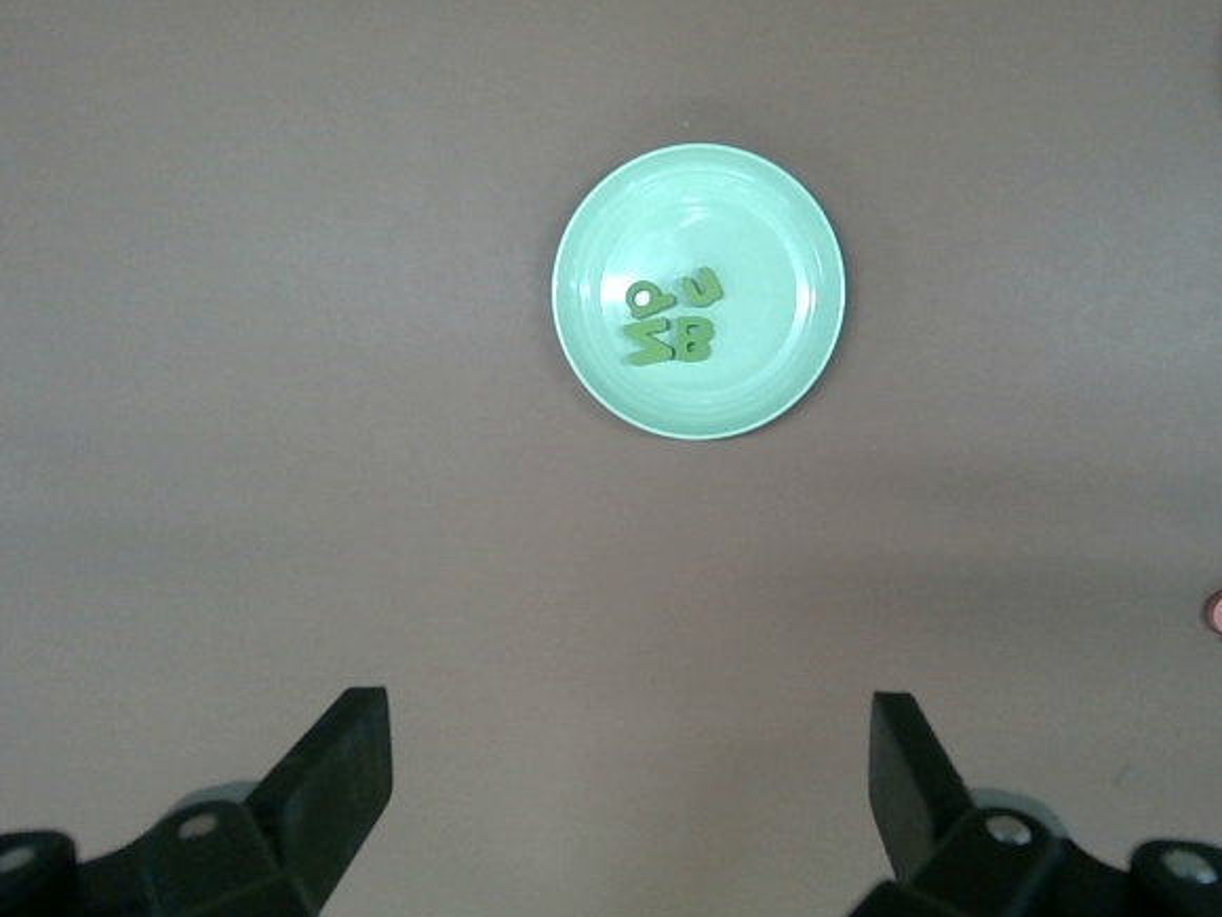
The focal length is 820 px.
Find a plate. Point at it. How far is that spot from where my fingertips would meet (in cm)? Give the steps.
Where the fingertips would meet: pixel (629, 737), depth ≈ 16.4 cm
Plate: pixel (700, 260), depth ≈ 57.4 cm
Ahead = object depth - fingertip depth = 57.4 - 16.4 = 41.0 cm
Right of the fingertips ≈ 2.4 cm
Down from the fingertips ≈ -18.0 cm
Straight-line distance = sqrt(ahead^2 + right^2 + down^2) = sqrt(41.0^2 + 2.4^2 + (-18.0)^2) = 44.8 cm
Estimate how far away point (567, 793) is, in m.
0.618
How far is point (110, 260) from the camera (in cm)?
59.5
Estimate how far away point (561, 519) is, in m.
0.599
